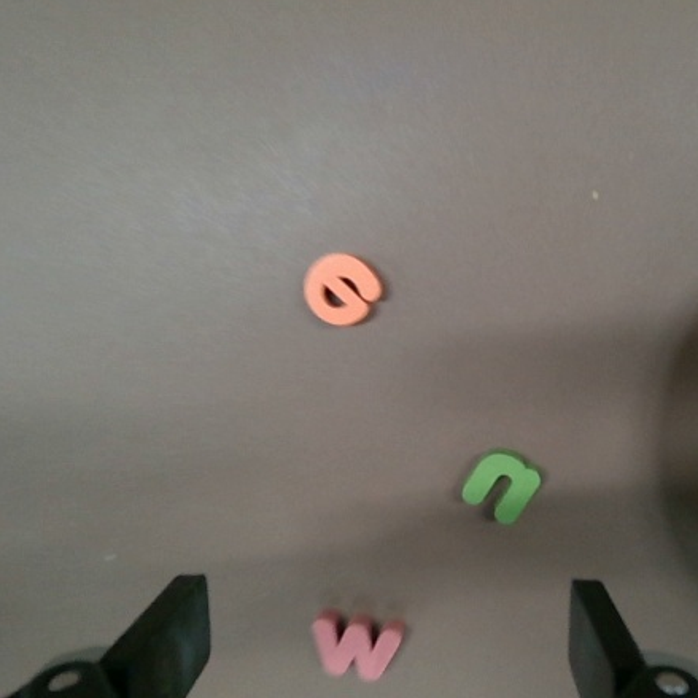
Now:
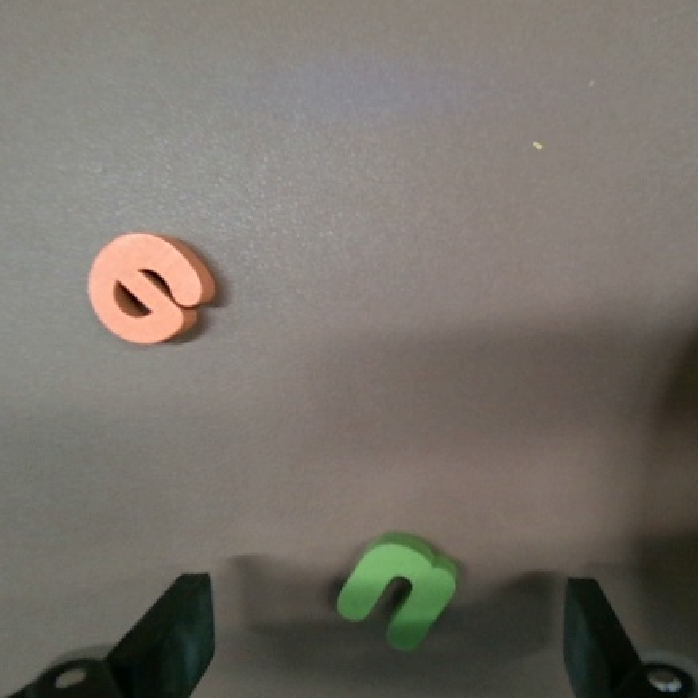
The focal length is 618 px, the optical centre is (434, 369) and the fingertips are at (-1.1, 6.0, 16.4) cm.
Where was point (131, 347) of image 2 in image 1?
[327, 327]
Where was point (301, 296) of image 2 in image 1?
[438, 295]
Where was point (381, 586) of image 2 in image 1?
[491, 482]
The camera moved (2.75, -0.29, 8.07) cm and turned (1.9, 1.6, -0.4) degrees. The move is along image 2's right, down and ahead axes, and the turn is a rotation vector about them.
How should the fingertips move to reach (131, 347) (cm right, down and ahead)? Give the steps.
Match in image 1: (327, 327)
Lens distortion: small
With the camera's turn undone = (327, 327) rotated by (-1.9, -1.6, 0.4) degrees = (310, 347)
Parallax in x = 310 - 131 = 179 px
Pixels from centre = 310 - 434 = -124 px
Depth = (focal length * move right - pixels from centre * move ahead) / parallax = (618 * 2.75 - (-124) * 8.07) / 179 = (1699.5 - (-1000.68)) / 179 = 2700.18 / 179 = 15.1 cm
Right of the camera = (x - centre x) * depth / focal length = (131 - 434) * 15.1 / 618 = -7.4 cm
Down from the camera = (y - centre y) * depth / focal length = (347 - 369) * 15.1 / 618 = -0.5 cm
Offset = (right, down, depth) - fingertips = (-7.4, -0.5, 15.1) - (-1.1, 6.0, 16.4) = (-6.3, -6.5, -1.3) cm
Is that point where the fingertips would close? no
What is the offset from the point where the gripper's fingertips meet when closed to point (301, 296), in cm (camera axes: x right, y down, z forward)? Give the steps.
Match in image 1: (438, 295)
Lens distortion: small
With the camera's turn undone = (438, 295) rotated by (-1.9, -1.6, 0.4) degrees = (421, 316)
Parallax in x = 421 - 301 = 120 px
Pixels from centre = 421 - 434 = -13 px
Depth = (focal length * move right - pixels from centre * move ahead) / parallax = (618 * 2.75 - (-13) * 8.07) / 120 = (1699.5 - (-104.91)) / 120 = 1804.41 / 120 = 15.0 cm
Right of the camera = (x - centre x) * depth / focal length = (301 - 434) * 15.0 / 618 = -3.2 cm
Down from the camera = (y - centre y) * depth / focal length = (296 - 369) * 15.0 / 618 = -1.8 cm
Offset = (right, down, depth) - fingertips = (-3.2, -1.8, 15.0) - (-1.1, 6.0, 16.4) = (-2.1, -7.8, -1.4) cm
Is that point where the fingertips would close? no
